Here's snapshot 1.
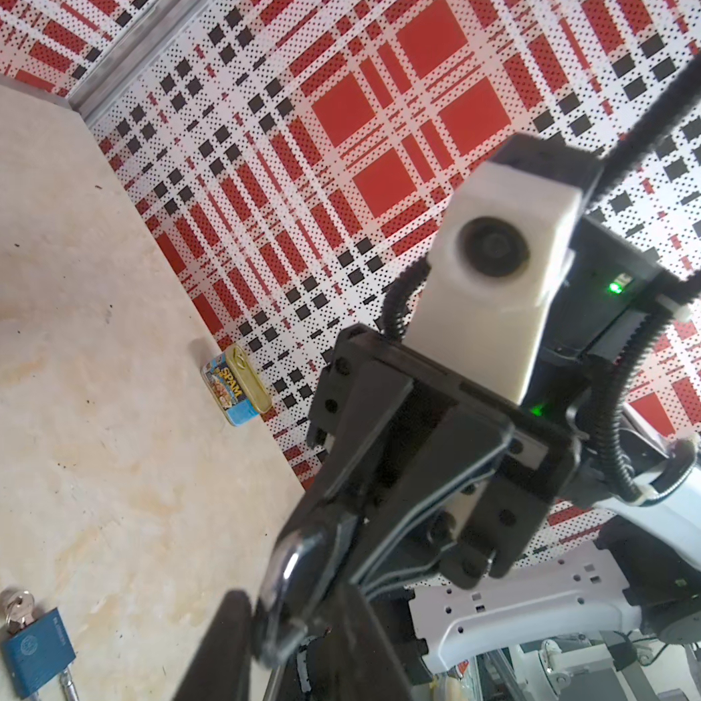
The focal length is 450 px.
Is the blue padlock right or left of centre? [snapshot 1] Left
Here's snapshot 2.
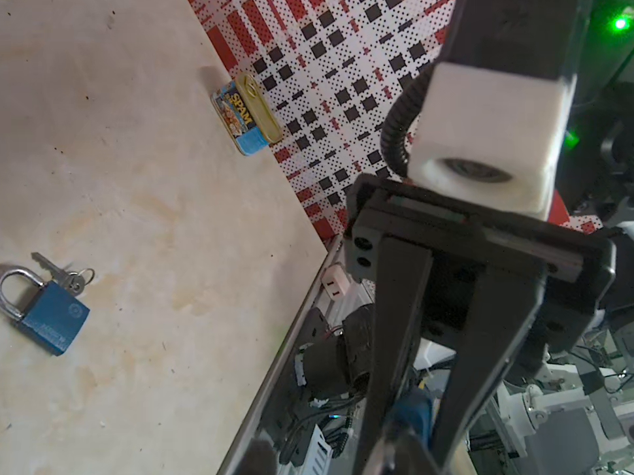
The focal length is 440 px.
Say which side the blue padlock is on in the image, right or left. Left
